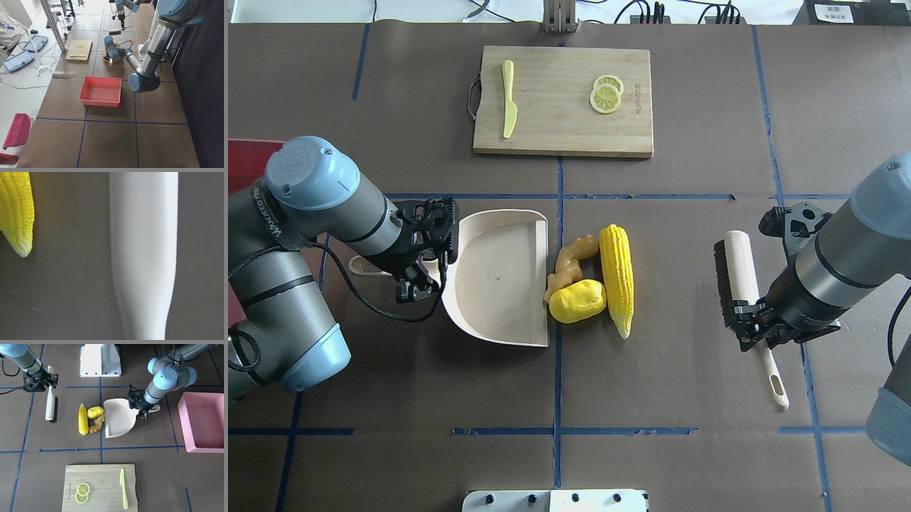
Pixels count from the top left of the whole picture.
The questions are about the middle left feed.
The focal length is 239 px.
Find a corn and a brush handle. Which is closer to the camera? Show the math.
Corn: at (2, 176), depth ≈ 22.2 cm
Brush handle: at (143, 228), depth ≈ 10.6 cm
Depths: 10.6 < 22.2
Closer: brush handle
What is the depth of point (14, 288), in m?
0.301
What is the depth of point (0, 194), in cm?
22.6
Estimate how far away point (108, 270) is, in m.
0.280
